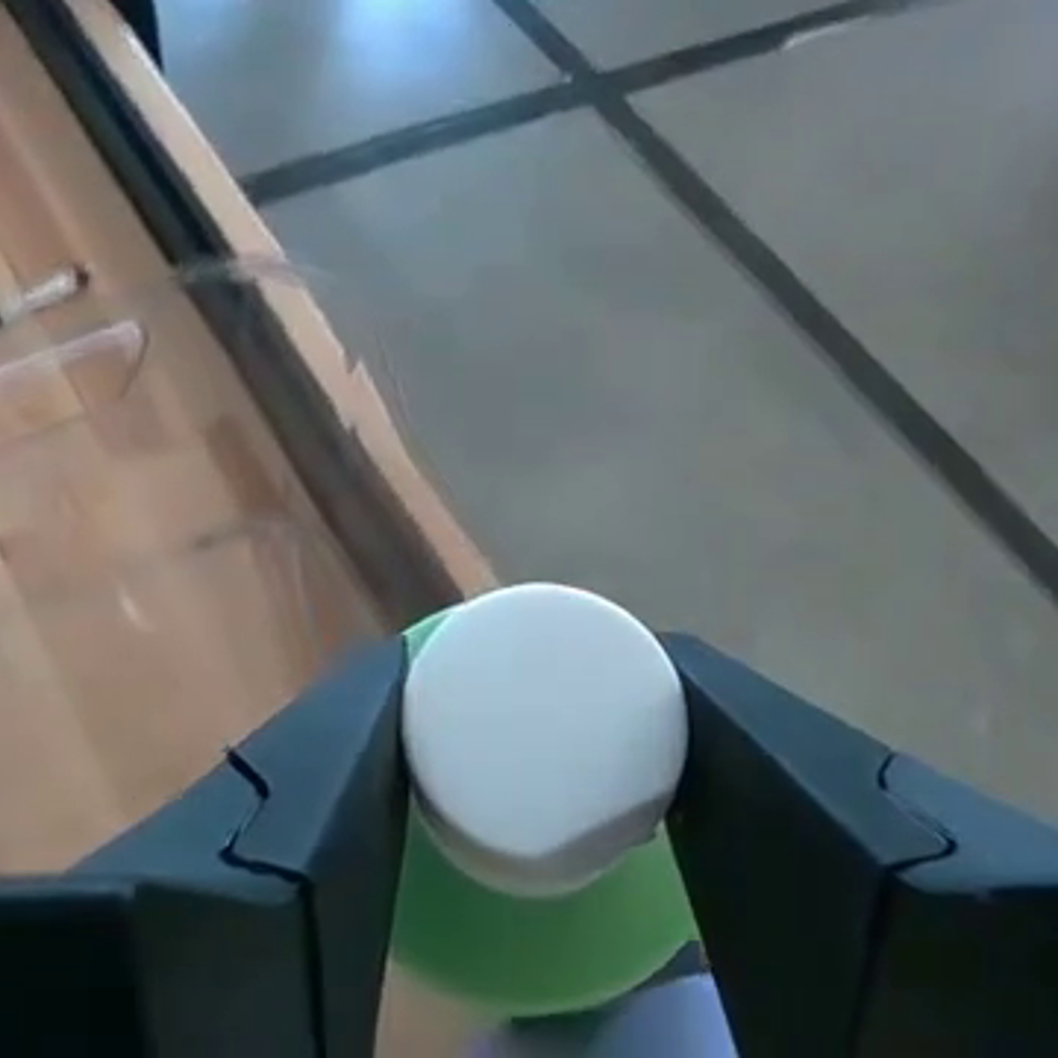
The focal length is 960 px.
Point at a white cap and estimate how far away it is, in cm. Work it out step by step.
Pixel: (545, 703)
Edge pixels: (545, 586), (545, 894)
Apparent span = 894 - 586 = 308 px
True span ~ 2.9 cm
Distance = focal length * true span / apparent span = 960 * 2.9 / 308 = 9.0 cm
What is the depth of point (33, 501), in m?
0.31
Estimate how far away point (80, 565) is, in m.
0.30
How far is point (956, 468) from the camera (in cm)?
147.8
